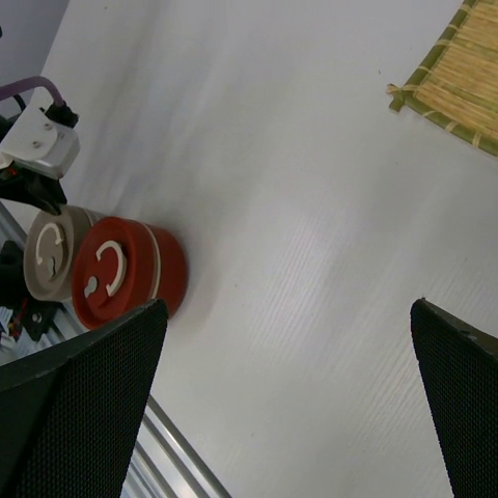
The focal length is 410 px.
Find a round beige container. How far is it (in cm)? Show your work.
Pixel: (54, 239)
Opposite edges: (36, 299), (73, 206)
Span in pixels = sqrt((73 - 36)^2 + (299 - 206)^2) = 100 px
True span: about 12.1 cm
Distance = focal length * true span / span in pixels = 410 * 12.1 / 100 = 49.6 cm
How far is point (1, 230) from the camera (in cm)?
69.2
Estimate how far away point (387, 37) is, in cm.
33.7
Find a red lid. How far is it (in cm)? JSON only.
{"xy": [114, 267], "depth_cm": 39.1}
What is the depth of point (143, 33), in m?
0.541
